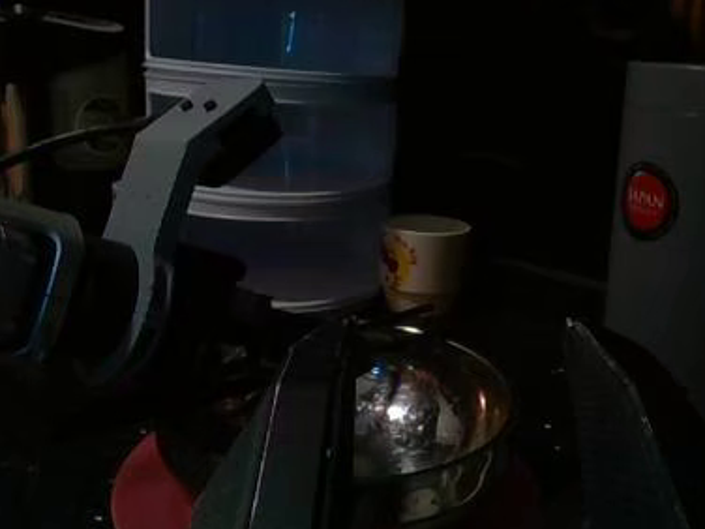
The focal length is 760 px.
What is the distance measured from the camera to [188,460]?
0.337 m

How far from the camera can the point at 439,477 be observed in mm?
299

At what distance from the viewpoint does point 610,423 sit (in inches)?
3.50

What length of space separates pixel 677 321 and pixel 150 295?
0.982 feet

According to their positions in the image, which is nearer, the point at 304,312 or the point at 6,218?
the point at 6,218

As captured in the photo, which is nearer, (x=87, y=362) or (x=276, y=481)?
(x=276, y=481)

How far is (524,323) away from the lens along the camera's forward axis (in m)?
0.661

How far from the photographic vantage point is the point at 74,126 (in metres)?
0.812

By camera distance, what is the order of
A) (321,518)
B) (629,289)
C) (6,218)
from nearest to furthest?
(321,518) → (6,218) → (629,289)

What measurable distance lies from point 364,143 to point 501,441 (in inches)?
15.67

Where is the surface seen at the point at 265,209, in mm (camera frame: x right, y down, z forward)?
(-71, -46, 627)

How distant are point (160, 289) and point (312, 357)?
0.686ft

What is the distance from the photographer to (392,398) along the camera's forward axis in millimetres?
405

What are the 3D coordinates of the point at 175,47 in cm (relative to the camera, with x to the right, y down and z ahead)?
(-14.1, -17.3, 60.6)

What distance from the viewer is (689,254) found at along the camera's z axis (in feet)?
1.366

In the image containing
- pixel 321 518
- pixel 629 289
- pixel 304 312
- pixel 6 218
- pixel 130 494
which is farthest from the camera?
pixel 304 312

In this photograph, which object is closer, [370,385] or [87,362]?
[87,362]

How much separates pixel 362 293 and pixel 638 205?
302 mm

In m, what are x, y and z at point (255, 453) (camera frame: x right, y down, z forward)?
(-0.010, 0.019, 0.080)

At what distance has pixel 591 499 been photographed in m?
0.094

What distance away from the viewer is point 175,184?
29.6 centimetres

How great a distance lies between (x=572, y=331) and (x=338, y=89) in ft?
1.809

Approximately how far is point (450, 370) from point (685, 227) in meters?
0.155
